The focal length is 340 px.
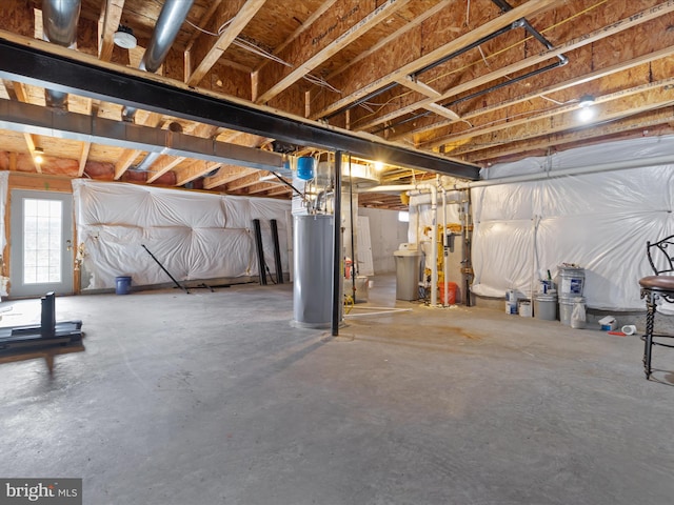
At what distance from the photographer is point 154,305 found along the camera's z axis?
562cm

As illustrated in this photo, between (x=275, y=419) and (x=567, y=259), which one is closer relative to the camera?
(x=275, y=419)

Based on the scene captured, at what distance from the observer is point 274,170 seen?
526cm

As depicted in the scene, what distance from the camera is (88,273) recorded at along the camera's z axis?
6797 millimetres

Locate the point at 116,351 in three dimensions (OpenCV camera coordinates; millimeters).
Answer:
(-2117, 955, 3215)

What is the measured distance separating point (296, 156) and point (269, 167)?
1.60 ft

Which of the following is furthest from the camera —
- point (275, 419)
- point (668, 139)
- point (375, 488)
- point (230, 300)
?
point (230, 300)

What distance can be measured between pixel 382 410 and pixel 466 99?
2869 mm

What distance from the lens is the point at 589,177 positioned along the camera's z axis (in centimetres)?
448

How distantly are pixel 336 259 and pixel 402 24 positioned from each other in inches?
89.5

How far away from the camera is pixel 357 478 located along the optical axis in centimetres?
147

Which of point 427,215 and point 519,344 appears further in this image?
point 427,215

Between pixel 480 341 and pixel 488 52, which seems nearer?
pixel 488 52

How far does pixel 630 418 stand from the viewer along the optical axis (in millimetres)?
1994

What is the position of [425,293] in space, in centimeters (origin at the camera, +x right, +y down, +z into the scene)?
(161, 73, 607)

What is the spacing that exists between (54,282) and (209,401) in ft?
20.9

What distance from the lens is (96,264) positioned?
6.84m

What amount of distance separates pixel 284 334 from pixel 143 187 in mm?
5614

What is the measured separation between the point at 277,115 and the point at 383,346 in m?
2.53

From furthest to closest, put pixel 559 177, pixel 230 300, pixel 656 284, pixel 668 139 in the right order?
pixel 230 300 → pixel 559 177 → pixel 668 139 → pixel 656 284

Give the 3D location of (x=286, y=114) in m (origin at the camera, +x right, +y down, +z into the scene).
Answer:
(-0.49, -1.35, 3.27)

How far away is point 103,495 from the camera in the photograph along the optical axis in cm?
137

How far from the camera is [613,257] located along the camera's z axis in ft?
14.0
